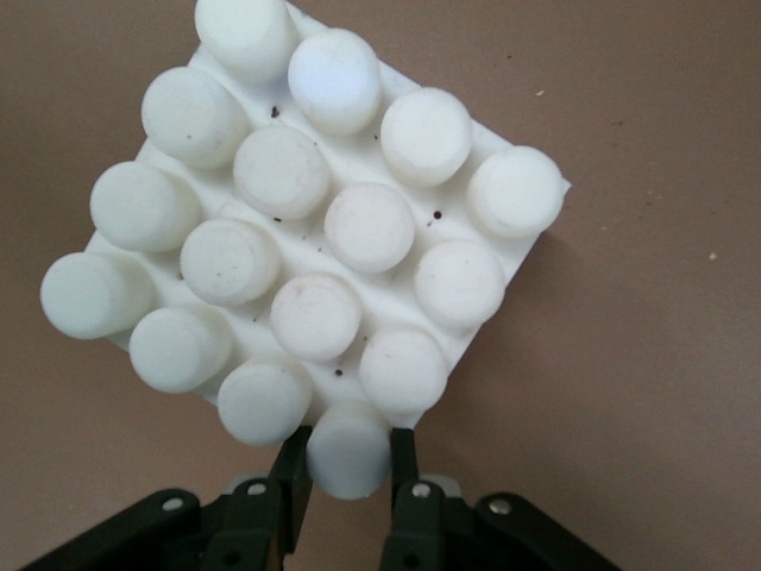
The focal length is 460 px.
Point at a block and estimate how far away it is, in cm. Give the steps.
Location: (315, 228)
Edges: (145, 144), (469, 343)
Size in the image = sqrt((469 - 145)^2 + (343 - 144)^2) = 380 px
Physical size: about 11.9 cm
Depth = focal length * physical size / size in the image = 460 * 11.9 / 380 = 14.4 cm
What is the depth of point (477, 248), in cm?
13.2
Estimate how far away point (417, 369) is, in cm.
13.4
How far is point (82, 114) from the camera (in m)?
0.227
